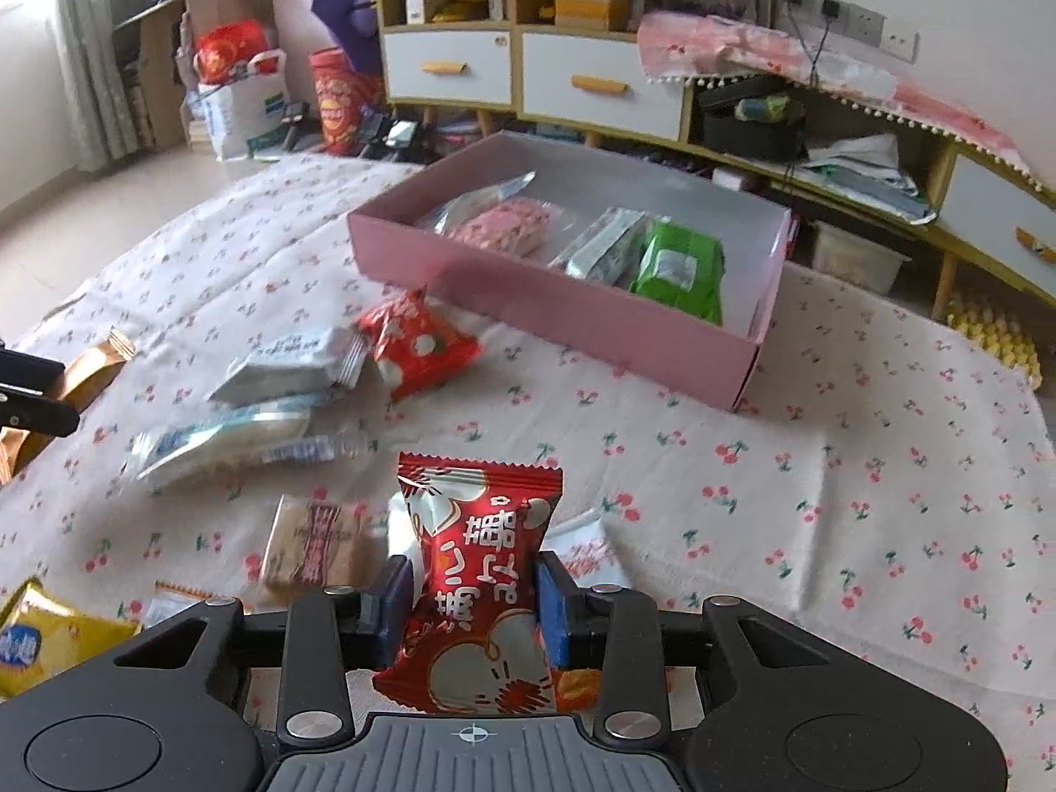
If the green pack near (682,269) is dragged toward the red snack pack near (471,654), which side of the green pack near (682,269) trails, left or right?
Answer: right
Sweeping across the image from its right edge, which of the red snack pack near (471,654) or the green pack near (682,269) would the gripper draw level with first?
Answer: the green pack
